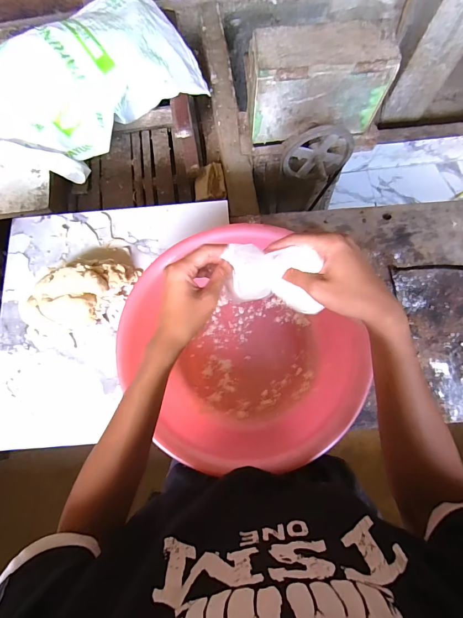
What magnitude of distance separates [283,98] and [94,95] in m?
0.535

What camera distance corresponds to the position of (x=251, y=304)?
66.6 cm

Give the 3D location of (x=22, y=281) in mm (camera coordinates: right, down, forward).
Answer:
(-448, -60, 702)

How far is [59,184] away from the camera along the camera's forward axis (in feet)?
3.802

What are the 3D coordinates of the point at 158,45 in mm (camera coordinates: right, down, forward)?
(-215, -775, 965)

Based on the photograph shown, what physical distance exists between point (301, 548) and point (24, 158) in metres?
1.222

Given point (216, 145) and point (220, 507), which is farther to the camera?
point (216, 145)

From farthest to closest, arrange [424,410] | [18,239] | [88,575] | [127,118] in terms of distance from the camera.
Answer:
[127,118], [18,239], [424,410], [88,575]

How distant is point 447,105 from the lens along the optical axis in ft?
5.963

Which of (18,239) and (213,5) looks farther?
(213,5)

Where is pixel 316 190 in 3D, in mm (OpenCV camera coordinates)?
(302, -422, 1169)

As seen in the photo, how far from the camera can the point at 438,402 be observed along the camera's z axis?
63.2cm

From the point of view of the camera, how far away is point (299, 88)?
82.5 centimetres

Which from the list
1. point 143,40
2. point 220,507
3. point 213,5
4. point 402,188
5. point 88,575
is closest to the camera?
point 88,575

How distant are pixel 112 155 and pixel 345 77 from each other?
2.752 ft

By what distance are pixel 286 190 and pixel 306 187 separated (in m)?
0.071

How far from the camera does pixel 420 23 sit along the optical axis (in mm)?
1359

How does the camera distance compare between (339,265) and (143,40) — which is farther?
(143,40)

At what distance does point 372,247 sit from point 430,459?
0.486 metres

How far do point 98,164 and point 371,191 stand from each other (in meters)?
1.300

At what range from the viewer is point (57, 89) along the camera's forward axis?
935mm

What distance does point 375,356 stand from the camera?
360mm

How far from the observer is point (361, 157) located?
5.315ft
